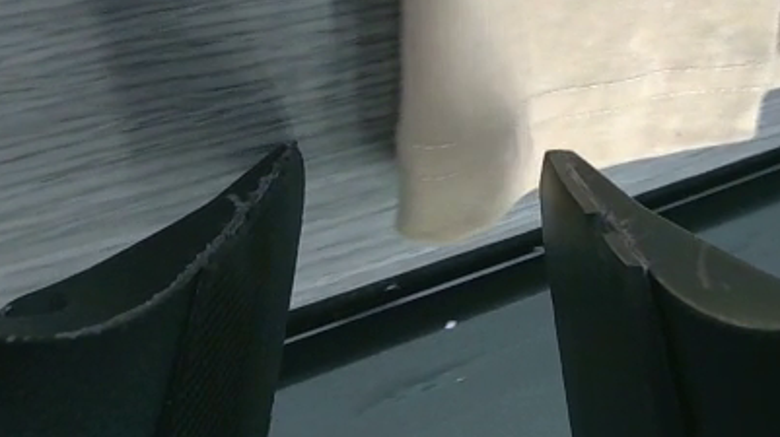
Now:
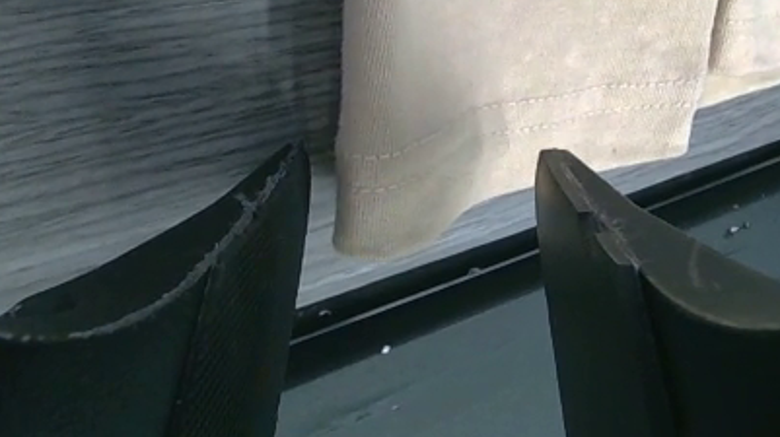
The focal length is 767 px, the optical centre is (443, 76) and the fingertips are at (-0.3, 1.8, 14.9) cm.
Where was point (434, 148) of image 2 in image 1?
[492, 135]
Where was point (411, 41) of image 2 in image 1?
[467, 32]
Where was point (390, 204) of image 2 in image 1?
[449, 190]
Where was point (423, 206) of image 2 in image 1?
[482, 191]
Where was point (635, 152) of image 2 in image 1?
[699, 136]
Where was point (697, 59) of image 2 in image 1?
[765, 43]
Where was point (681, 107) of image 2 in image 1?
[749, 91]
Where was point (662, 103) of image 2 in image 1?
[728, 87]
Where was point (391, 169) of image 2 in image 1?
[450, 157]
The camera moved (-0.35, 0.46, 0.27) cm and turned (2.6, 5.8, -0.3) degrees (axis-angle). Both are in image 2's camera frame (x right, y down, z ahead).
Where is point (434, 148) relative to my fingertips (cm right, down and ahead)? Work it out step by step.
In image 1: (492, 135)
Lens distortion: small
Corrected for the turn = (492, 135) rotated by (-2.6, -5.8, 0.3) degrees = (414, 170)
Parallax in y = 170 - 148 = 22 px
Pixels from centre = 170 - 76 = 94 px
Depth = (focal length * move down - pixels from centre * move ahead) / parallax = (767 * 0.46 - 94 * 0.27) / 22 = (352.82 - 25.38) / 22 = 327.44 / 22 = 14.9 cm
Right of the camera = (x - centre x) * depth / focal length = (434 - 443) * 14.9 / 767 = -0.2 cm
Down from the camera = (y - centre y) * depth / focal length = (148 - 76) * 14.9 / 767 = 1.4 cm
From the fingertips = (right, down, depth) - fingertips = (-0.2, 1.4, 14.9) - (-0.3, 1.8, 14.9) = (0.1, -0.4, 0.0) cm
If I closed now, would that point be between the fingertips? yes
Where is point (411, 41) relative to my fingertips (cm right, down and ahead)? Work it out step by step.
In image 1: (467, 32)
Lens distortion: small
Corrected for the turn = (467, 32) rotated by (-2.6, -5.8, 0.3) degrees = (389, 67)
Parallax in y = 67 - 41 = 26 px
Pixels from centre = 67 - 76 = -9 px
Depth = (focal length * move down - pixels from centre * move ahead) / parallax = (767 * 0.46 - (-9) * 0.27) / 26 = (352.82 - (-2.43)) / 26 = 355.25 / 26 = 13.7 cm
Right of the camera = (x - centre x) * depth / focal length = (411 - 443) * 13.7 / 767 = -0.6 cm
Down from the camera = (y - centre y) * depth / focal length = (41 - 76) * 13.7 / 767 = -0.6 cm
From the fingertips = (right, down, depth) - fingertips = (-0.6, -0.6, 13.7) - (-0.3, 1.8, 14.9) = (-0.3, -2.4, -1.2) cm
If I closed now, would that point be between the fingertips? no
